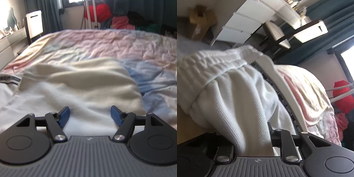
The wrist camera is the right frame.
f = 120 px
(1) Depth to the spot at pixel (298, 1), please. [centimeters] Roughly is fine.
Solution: Roughly 122cm
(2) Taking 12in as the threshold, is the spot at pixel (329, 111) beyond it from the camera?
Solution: Yes
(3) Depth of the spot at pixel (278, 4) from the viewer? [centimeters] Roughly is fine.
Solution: Roughly 89cm
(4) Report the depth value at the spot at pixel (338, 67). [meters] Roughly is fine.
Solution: Roughly 1.52m
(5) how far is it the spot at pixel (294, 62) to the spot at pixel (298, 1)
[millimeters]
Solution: Roughly 963mm
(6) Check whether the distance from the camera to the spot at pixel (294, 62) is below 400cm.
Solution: Yes
